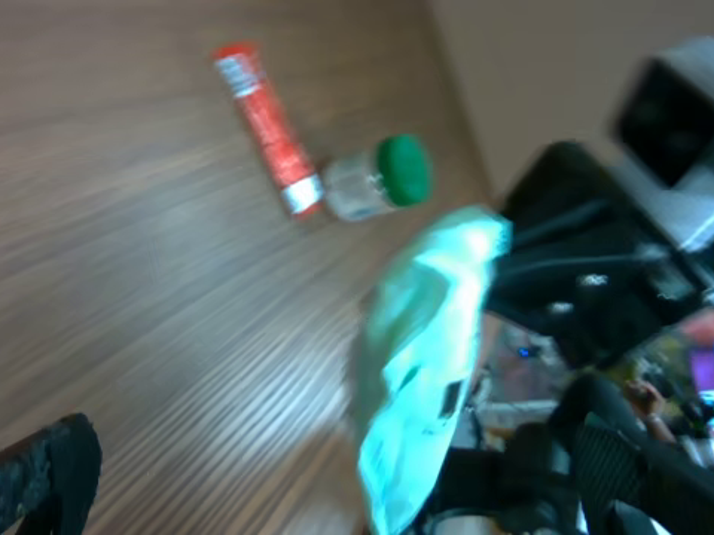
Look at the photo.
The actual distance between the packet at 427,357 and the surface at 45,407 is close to 21.3cm.
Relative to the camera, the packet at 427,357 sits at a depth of 13.2cm.
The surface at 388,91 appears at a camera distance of 60.7cm.
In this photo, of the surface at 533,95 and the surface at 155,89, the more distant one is the surface at 533,95.
